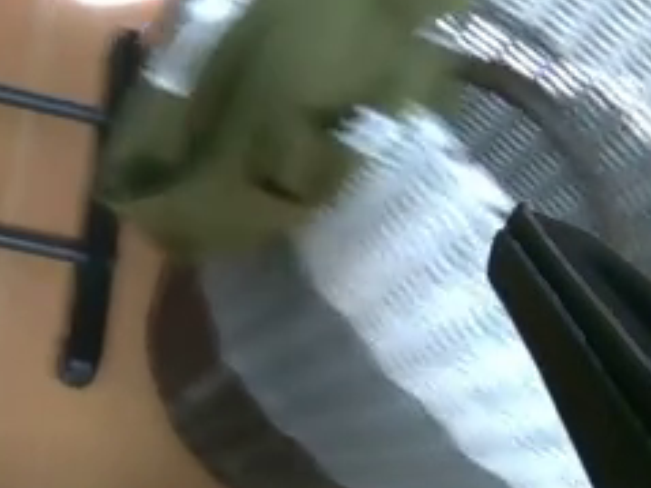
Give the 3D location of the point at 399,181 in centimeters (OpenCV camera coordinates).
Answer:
(3.4, -3.0, 44.8)

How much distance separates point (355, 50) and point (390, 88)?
0.86 inches

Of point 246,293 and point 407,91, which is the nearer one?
point 407,91

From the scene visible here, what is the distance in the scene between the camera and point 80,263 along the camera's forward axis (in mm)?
768

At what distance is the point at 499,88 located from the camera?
762 mm

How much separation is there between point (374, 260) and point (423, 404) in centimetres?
9.7

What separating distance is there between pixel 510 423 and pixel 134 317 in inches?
15.82

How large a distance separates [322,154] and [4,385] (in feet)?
1.458

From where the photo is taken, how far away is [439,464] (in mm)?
557

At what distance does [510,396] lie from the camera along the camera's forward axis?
470 mm

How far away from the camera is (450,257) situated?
1.465ft

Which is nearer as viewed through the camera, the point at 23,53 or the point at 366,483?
the point at 366,483

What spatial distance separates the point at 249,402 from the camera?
0.650 metres

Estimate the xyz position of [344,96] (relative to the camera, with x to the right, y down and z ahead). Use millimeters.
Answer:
(7, -62, 387)

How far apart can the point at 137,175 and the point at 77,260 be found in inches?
12.46

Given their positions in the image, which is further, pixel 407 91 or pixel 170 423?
pixel 170 423

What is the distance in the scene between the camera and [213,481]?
760 millimetres

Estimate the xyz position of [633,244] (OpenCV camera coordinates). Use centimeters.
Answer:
(22.9, 0.1, 74.5)

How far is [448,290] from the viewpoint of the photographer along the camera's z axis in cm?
45.8

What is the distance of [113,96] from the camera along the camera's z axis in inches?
33.29

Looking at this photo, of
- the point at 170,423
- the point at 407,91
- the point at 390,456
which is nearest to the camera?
the point at 407,91

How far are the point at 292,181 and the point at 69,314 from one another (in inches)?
16.38

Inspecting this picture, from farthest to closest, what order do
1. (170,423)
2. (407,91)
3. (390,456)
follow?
(170,423), (390,456), (407,91)
